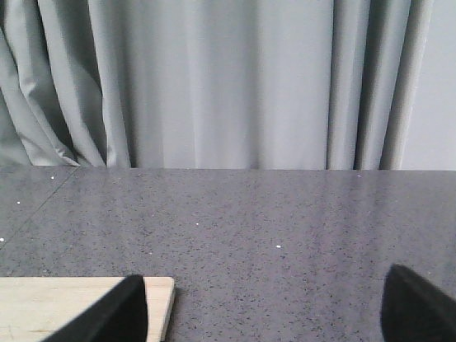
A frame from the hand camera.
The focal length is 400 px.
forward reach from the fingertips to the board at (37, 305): 214 mm.
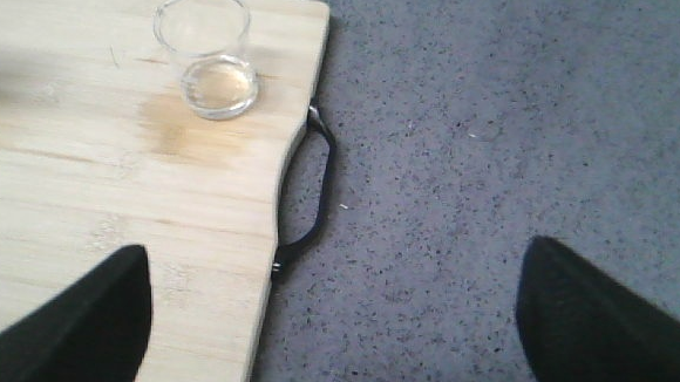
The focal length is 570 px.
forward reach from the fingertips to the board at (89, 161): 192 mm.
